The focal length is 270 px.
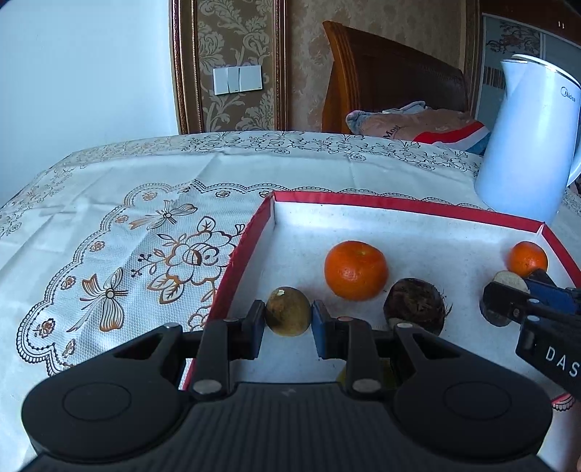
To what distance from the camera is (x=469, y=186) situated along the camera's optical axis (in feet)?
1.137

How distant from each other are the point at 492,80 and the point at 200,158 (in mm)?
3664

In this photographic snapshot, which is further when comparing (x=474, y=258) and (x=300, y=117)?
(x=300, y=117)

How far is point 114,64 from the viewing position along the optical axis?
0.554 m

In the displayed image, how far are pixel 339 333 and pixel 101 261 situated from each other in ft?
0.745

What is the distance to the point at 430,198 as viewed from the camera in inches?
12.02

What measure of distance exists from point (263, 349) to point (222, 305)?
0.036 m

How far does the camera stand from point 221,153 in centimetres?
40.4

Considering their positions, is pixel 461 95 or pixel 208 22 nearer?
pixel 208 22

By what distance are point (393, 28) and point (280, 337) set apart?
5.481 ft

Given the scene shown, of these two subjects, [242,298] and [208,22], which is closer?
[242,298]

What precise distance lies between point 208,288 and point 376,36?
4.590 ft

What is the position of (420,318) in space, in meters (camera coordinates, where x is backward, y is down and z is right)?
(-0.142, 0.045, 0.078)

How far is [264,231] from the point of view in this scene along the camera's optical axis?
222 millimetres

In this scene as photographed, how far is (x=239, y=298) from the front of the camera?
0.546 feet

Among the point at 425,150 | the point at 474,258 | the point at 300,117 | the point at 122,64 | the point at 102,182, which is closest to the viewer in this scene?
the point at 474,258

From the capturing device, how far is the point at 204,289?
7.58 inches

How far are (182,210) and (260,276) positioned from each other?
0.136 meters

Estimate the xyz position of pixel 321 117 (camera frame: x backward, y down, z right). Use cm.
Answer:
(-111.4, -55.1, 15.2)

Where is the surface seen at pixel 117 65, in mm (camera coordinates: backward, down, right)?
(-558, -523, -500)

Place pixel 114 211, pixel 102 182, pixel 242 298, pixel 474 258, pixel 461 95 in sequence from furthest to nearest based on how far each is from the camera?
1. pixel 461 95
2. pixel 102 182
3. pixel 114 211
4. pixel 474 258
5. pixel 242 298

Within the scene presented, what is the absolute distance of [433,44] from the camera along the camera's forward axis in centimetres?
136.0

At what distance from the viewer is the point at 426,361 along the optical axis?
66 millimetres
